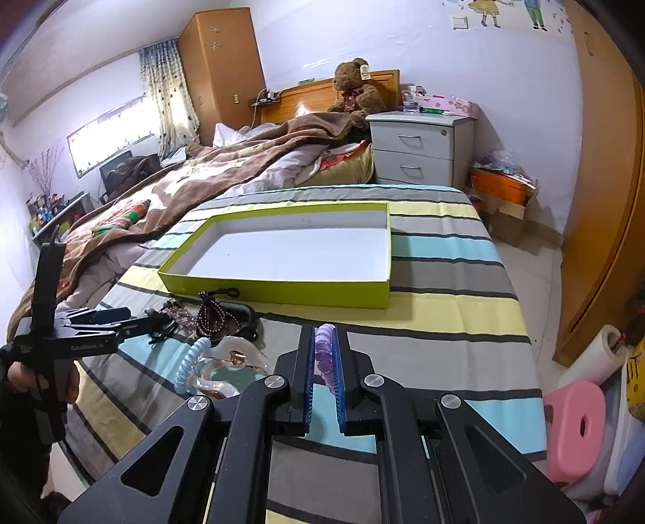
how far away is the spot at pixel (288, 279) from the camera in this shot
26.7 cm
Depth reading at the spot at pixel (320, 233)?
32.7 cm
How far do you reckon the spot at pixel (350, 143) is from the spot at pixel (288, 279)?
106.5 cm
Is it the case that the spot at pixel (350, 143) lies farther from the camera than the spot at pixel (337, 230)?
Yes
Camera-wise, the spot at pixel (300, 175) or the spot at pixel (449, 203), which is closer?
The spot at pixel (449, 203)
